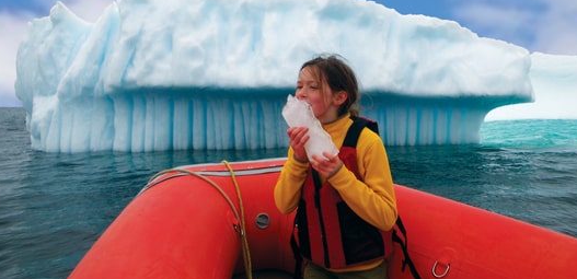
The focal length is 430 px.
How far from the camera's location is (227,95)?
9480 millimetres

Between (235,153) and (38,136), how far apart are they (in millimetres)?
5660

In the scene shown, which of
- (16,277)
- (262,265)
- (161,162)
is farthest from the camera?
(161,162)

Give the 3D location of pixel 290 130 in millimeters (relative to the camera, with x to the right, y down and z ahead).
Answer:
(7, -26, 1251)

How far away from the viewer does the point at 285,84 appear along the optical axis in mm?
8763

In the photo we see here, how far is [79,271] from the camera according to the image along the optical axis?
126 centimetres

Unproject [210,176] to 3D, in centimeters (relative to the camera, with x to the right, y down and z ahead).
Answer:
(-38, 18, 209)

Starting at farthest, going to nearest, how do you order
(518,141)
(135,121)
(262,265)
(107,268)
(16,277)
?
1. (518,141)
2. (135,121)
3. (16,277)
4. (262,265)
5. (107,268)

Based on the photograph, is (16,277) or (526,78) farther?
(526,78)

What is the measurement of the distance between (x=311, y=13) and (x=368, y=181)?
29.3 feet

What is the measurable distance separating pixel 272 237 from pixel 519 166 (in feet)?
21.8

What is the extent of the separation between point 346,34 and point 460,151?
3740mm

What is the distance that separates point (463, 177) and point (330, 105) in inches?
214

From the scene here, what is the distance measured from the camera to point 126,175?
21.7 ft

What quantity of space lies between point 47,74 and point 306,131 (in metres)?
10.8

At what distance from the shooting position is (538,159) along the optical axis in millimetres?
8346

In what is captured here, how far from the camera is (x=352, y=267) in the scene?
4.72 feet

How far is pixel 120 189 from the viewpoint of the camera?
565 centimetres

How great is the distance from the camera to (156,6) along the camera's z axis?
9276 millimetres

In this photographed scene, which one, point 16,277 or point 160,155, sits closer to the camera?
point 16,277

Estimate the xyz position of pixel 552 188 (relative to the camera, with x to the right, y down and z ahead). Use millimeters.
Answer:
(3434, 641, 5508)

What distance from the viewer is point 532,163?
7756mm

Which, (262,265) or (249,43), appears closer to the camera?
(262,265)
